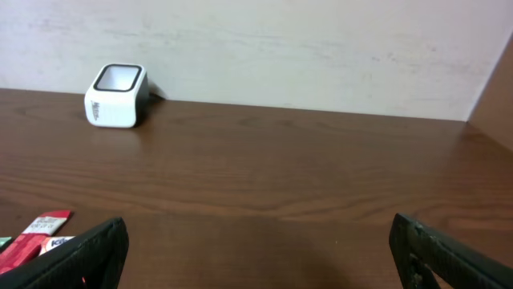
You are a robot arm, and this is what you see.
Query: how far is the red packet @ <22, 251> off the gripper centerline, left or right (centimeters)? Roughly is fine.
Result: 22 cm left
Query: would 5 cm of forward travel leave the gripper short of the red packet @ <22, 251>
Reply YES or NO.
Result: YES
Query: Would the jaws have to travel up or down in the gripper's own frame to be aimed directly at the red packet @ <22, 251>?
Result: down
